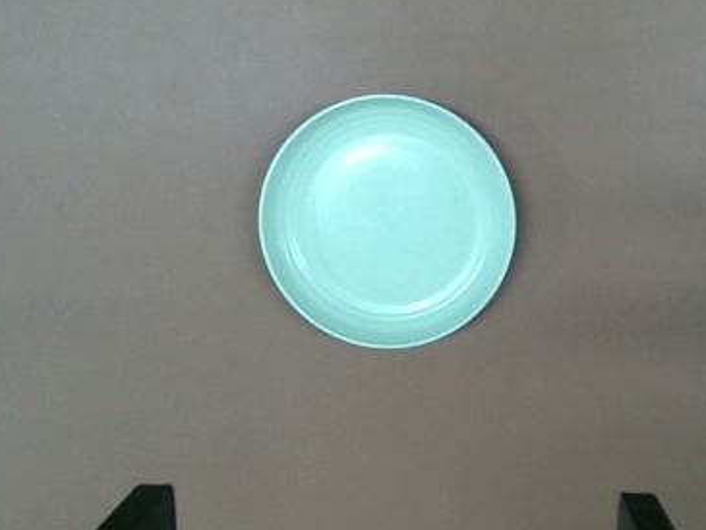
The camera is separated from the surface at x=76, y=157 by 63.1 centimetres.
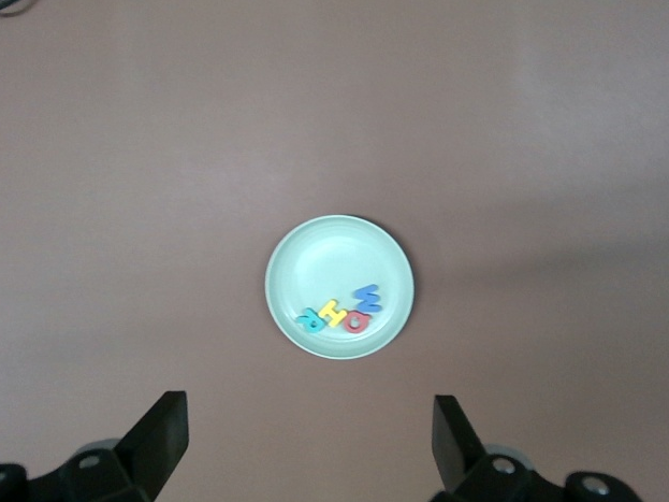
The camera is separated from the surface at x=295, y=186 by 57.4 centimetres.
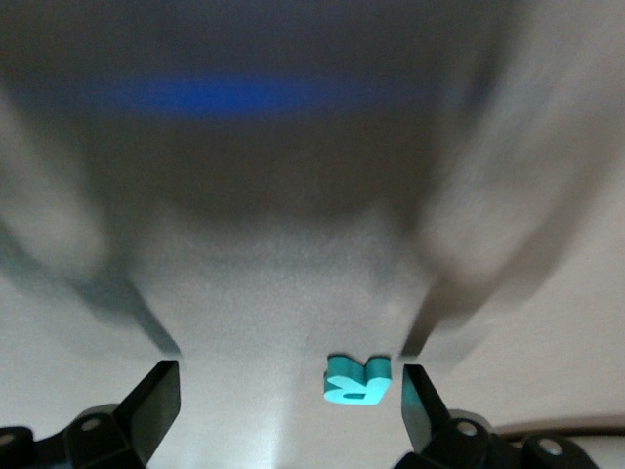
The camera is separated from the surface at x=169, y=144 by 7.4 centimetres.
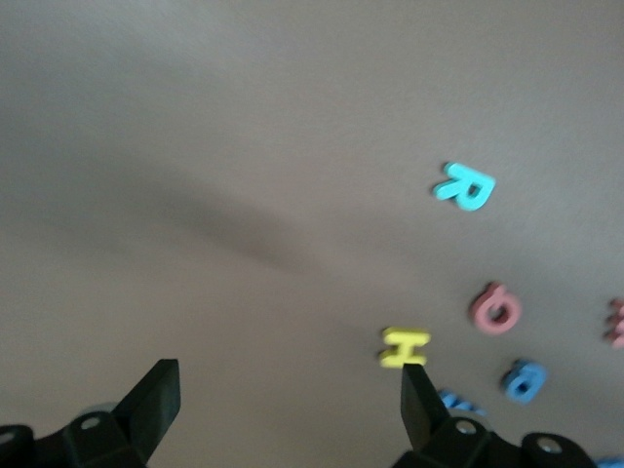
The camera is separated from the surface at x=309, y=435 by 32.0 centimetres.
